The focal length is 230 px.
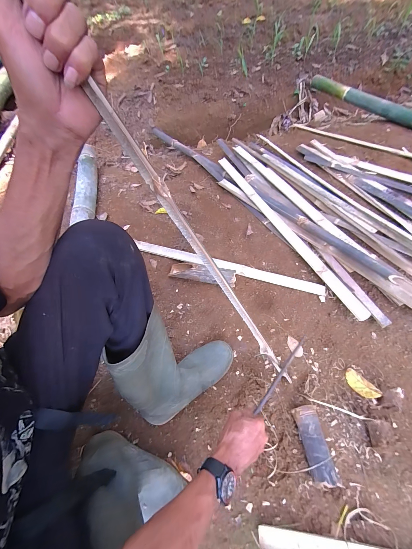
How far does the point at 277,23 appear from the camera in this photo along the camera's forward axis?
6.115ft

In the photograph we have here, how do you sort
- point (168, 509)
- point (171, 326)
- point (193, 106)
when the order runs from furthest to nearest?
point (193, 106), point (171, 326), point (168, 509)

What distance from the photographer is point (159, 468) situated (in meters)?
0.47

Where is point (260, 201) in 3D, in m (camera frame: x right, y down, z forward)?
(0.210, -0.279, 0.866)

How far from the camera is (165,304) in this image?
73.1 centimetres

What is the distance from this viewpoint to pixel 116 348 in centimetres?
35.8

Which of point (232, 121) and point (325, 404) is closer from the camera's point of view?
point (325, 404)

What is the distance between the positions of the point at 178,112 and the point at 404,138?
1.23 meters

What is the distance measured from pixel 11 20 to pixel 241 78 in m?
1.81

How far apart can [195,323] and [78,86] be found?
0.59 meters

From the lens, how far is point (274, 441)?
525 millimetres

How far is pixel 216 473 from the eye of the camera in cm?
33.4

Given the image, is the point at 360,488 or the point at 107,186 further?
the point at 107,186

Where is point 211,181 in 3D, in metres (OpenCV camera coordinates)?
(0.023, -0.412, 1.003)

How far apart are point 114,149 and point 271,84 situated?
109.2cm

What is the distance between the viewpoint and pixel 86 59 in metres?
0.18

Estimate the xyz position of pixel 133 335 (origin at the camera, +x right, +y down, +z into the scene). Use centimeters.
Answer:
(-11.4, 9.6, 35.5)

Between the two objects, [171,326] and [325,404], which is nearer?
[325,404]

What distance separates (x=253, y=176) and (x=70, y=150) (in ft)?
2.65

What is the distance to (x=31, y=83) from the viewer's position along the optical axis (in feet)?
0.61

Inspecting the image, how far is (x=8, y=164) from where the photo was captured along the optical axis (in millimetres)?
1269

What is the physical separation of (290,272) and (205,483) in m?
0.59

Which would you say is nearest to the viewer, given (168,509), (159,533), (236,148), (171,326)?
(159,533)
